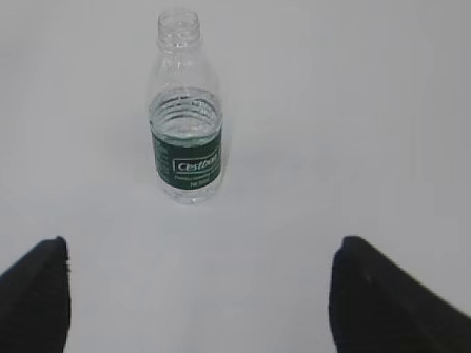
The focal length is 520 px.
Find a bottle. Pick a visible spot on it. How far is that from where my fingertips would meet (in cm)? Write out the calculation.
Where the fingertips would meet: pixel (195, 256), depth: about 12.1 cm
Bottle: pixel (185, 109), depth: about 39.0 cm
Ahead = object depth - fingertip depth = 39.0 - 12.1 = 26.9 cm
Right of the fingertips: about -1.0 cm
Down from the fingertips: about -5.5 cm
Straight-line distance = sqrt(ahead^2 + right^2 + down^2) = sqrt(26.9^2 + (-1.0)^2 + (-5.5)^2) = 27.5 cm
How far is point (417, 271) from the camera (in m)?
0.408
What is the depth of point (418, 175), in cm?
47.2
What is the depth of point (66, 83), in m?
0.577
